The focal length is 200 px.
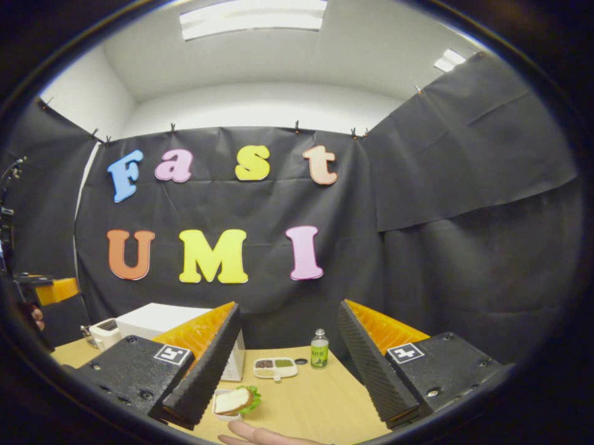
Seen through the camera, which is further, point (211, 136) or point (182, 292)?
point (211, 136)

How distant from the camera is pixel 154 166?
88.8cm

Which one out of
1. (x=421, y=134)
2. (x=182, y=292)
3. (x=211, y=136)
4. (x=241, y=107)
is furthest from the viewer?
(x=241, y=107)

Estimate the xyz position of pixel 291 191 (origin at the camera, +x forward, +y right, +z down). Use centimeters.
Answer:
(101.2, -2.9, -18.0)

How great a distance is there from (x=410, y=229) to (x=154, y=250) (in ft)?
4.144

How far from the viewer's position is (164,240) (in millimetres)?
850

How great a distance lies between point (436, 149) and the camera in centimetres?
64.3

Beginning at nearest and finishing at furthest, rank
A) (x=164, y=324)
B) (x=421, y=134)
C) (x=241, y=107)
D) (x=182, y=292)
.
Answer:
(x=164, y=324) → (x=421, y=134) → (x=182, y=292) → (x=241, y=107)

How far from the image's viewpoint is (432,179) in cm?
67.9

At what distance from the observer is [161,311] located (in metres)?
0.566

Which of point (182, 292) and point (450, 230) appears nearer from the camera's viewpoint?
point (450, 230)

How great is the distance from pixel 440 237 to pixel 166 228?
127.2 centimetres

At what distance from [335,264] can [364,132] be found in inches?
40.45

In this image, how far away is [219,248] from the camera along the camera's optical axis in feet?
2.967

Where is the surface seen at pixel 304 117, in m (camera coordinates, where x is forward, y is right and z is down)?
(1.409, 0.075, -0.984)

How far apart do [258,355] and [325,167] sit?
3.717ft

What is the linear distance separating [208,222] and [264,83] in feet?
5.485

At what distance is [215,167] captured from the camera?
98.0cm

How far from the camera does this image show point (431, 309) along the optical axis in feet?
1.953

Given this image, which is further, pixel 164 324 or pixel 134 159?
pixel 134 159

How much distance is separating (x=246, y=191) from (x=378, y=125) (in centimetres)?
92.2

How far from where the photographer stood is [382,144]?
0.998 metres

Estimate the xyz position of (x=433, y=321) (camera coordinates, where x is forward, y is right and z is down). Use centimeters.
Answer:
(56.5, 57.7, 45.5)
